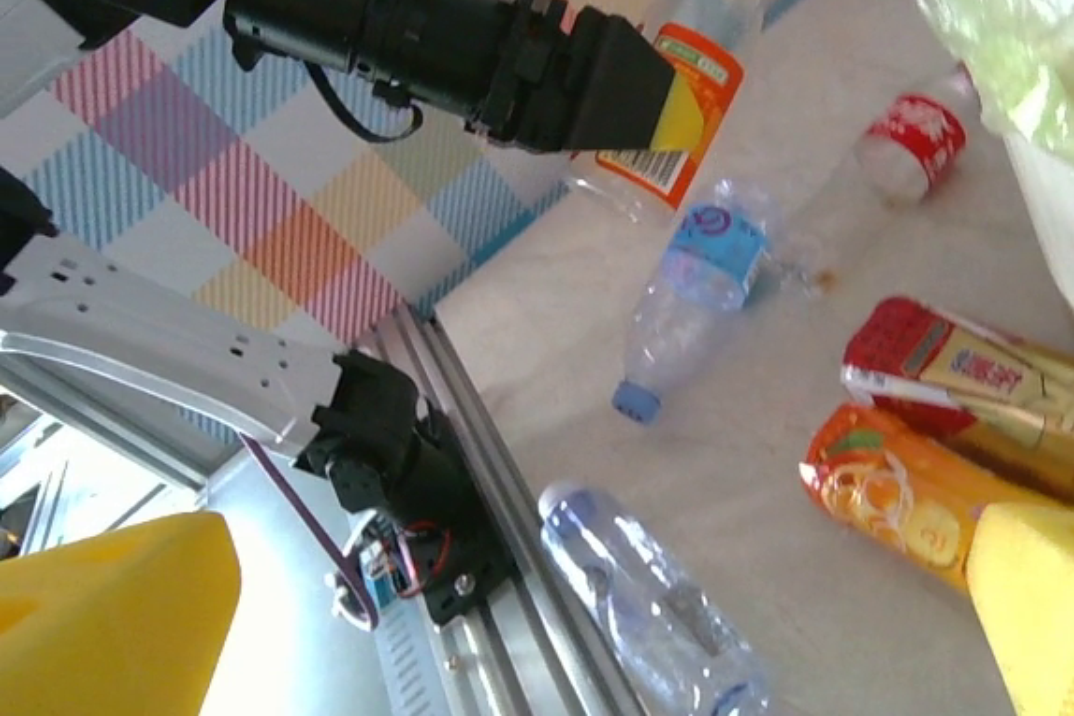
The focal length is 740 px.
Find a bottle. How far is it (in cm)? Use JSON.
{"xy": [693, 668], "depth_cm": 35.3}
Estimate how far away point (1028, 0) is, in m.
0.211
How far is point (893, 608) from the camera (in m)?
0.368
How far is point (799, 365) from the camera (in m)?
0.498
